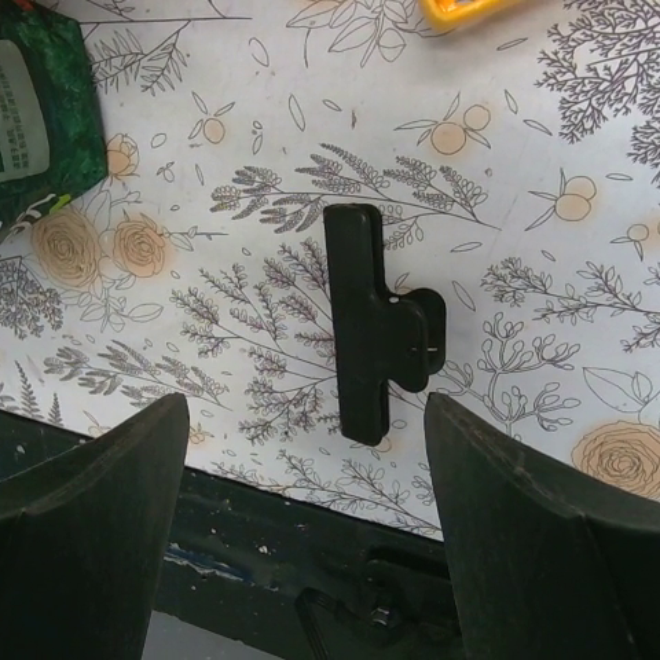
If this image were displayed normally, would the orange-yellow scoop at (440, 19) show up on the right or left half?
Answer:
right
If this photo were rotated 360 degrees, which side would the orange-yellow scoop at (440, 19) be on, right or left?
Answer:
right
